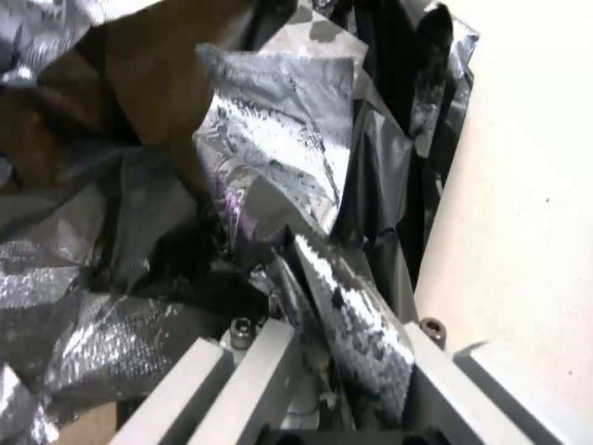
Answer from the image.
- Where along the depth axis is the surface at (516, 22), counting from the camera? Tell me briefly.
- That's 29.3 cm.
- Tell me how far into the scene the surface at (563, 133) sits, measured from the camera. Tell me briefly.
- I'd say 30.3 cm.
- What distance is the surface at (464, 261) from the camera at? Tell me briefly.
- Looks like 38.9 cm.
- From the surface at (516, 22), how far is the surface at (563, 133)? Tell me briefly.
- Looks like 9.9 cm.
- What depth would a depth sensor at the camera report for the surface at (584, 243)? Tell me briefly.
- Maybe 32.4 cm.
- If I drew a straight line from the surface at (484, 220) to the surface at (561, 72), how long would it be? Tell me briefly.
- I get 13.5 cm.
